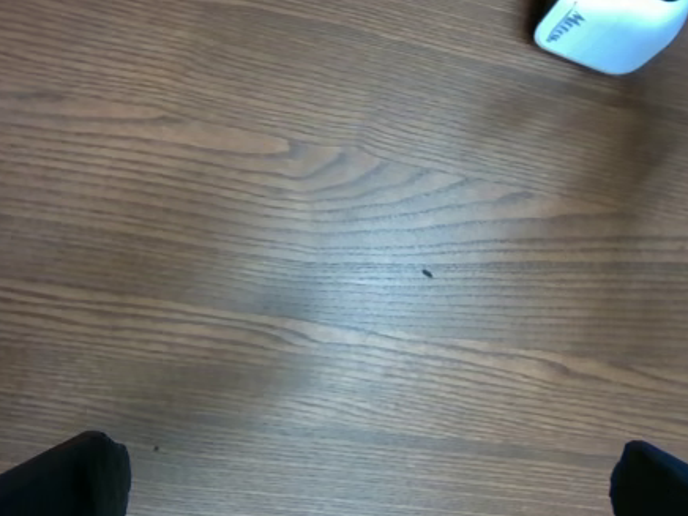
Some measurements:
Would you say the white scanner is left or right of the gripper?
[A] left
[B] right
[B]
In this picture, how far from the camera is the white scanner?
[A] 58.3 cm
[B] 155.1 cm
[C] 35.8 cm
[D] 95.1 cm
[C]
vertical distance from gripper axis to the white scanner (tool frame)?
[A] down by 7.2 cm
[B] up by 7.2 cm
[B]
